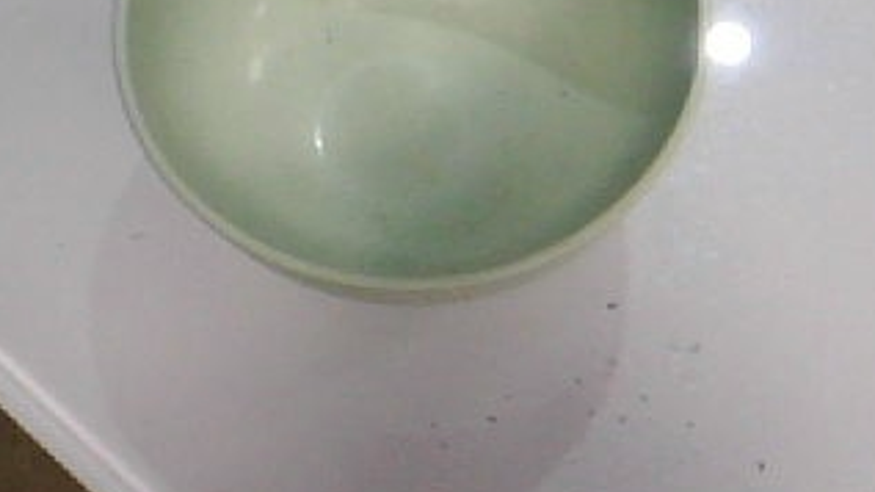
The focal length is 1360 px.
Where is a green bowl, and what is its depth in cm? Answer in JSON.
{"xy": [409, 6], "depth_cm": 35.7}
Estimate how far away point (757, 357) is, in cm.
34.4
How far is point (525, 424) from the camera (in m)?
0.337
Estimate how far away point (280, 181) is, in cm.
33.8
